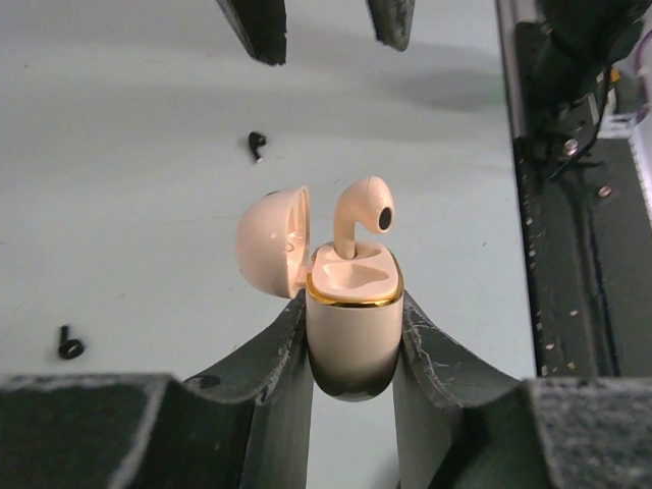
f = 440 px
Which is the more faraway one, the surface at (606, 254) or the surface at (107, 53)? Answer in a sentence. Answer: That's the surface at (107, 53).
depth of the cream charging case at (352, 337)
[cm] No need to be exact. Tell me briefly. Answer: Estimated at 9 cm.
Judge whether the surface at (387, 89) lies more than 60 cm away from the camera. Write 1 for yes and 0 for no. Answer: 0
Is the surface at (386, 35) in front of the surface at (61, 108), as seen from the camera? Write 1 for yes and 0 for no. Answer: 1
